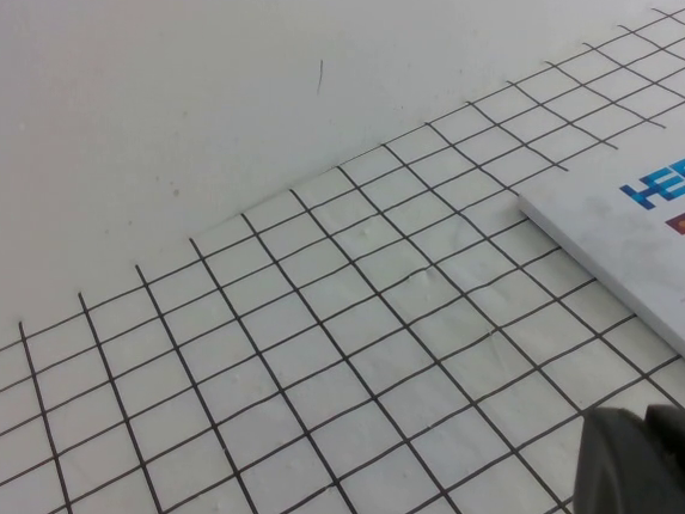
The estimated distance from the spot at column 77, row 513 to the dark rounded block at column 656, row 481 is 0.424 meters.
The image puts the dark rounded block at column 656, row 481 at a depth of 0.085 meters.
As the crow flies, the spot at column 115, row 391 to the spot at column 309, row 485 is 0.166 meters.
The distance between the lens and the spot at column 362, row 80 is 0.618 meters.
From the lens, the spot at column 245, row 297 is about 0.550 meters away.
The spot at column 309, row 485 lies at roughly 0.424 meters from the camera.
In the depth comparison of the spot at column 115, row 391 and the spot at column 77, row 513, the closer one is the spot at column 77, row 513.
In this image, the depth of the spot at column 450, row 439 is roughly 0.429 meters.
